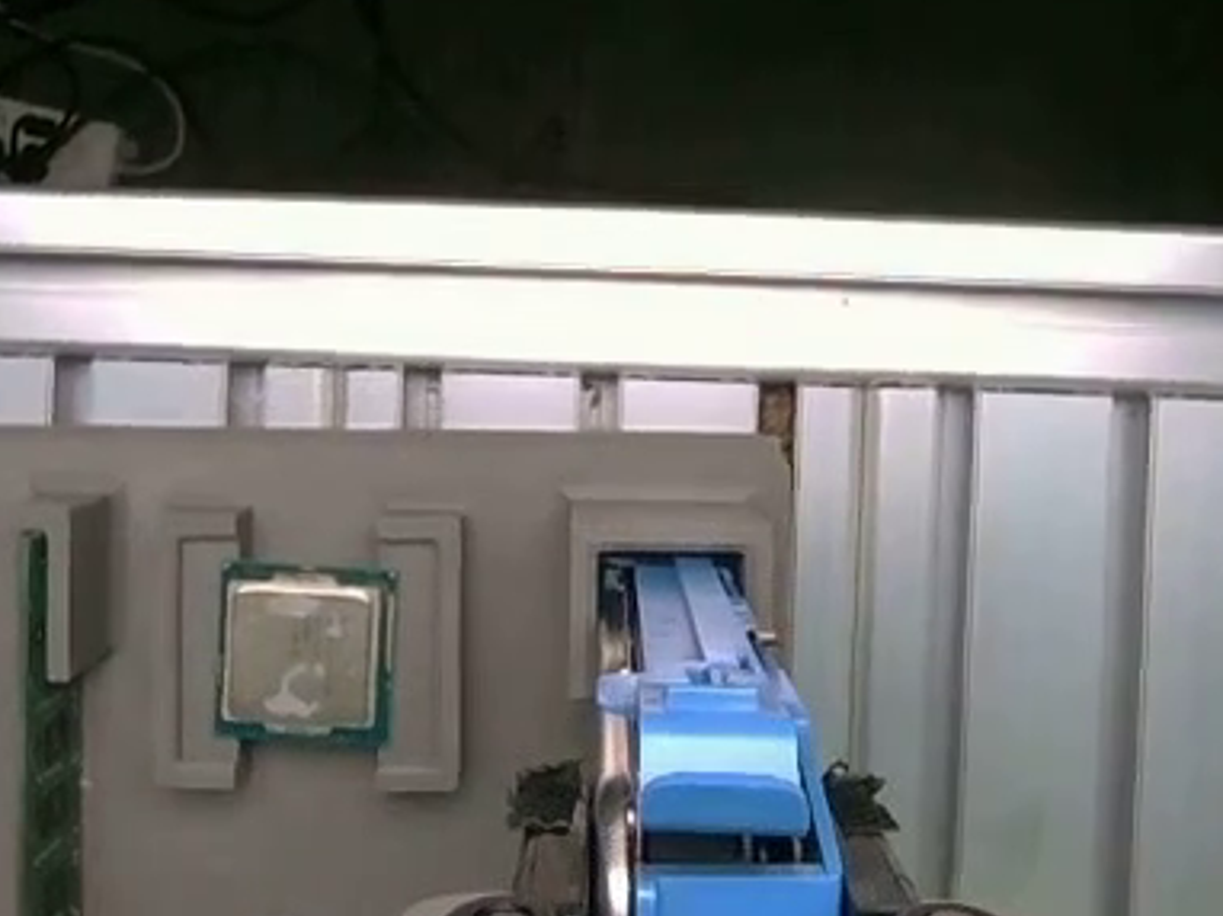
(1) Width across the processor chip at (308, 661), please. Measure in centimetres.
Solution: 3.5 cm
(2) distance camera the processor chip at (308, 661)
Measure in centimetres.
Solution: 26.4 cm
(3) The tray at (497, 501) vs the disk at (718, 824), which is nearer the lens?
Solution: the disk
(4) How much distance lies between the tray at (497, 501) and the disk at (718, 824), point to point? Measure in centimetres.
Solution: 14.1 cm
